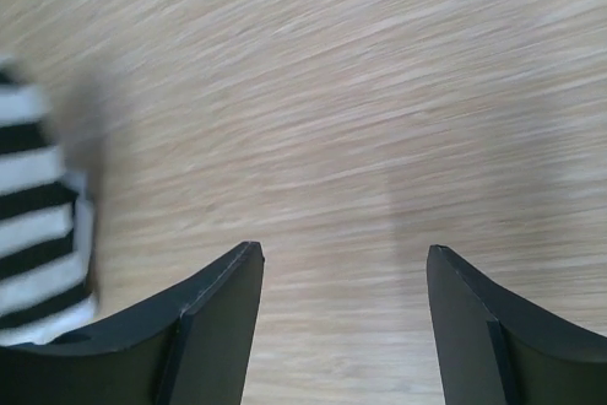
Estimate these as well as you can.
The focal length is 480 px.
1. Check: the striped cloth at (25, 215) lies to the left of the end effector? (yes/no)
Yes
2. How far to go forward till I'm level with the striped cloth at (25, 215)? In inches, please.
3.6 inches.
